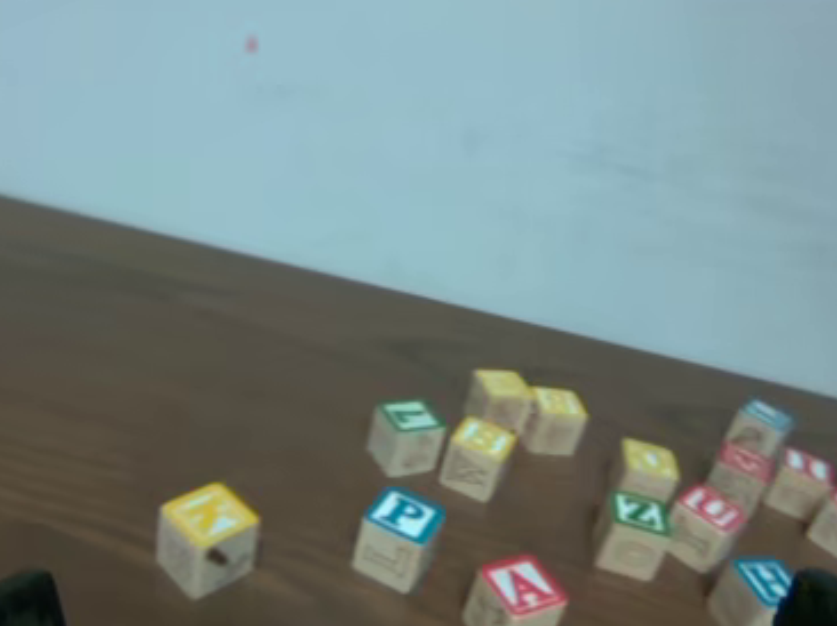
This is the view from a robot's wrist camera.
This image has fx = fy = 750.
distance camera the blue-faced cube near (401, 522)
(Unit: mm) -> 331 mm
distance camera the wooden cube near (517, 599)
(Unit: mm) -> 305 mm
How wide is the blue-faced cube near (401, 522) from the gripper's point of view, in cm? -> 3.4 cm
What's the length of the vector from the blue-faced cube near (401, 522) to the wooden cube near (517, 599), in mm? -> 61 mm
